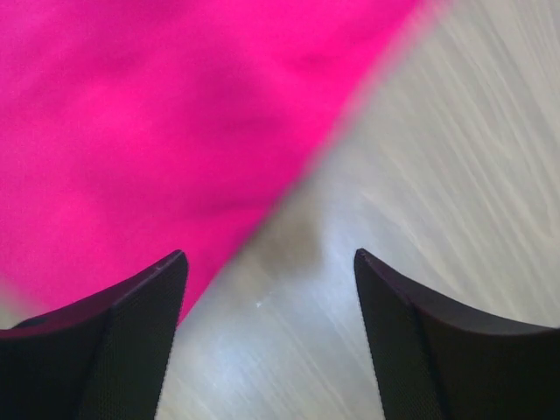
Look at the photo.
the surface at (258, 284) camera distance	219 millimetres.
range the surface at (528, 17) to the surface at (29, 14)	299 millimetres.
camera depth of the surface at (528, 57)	219 millimetres.
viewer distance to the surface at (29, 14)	188 millimetres.
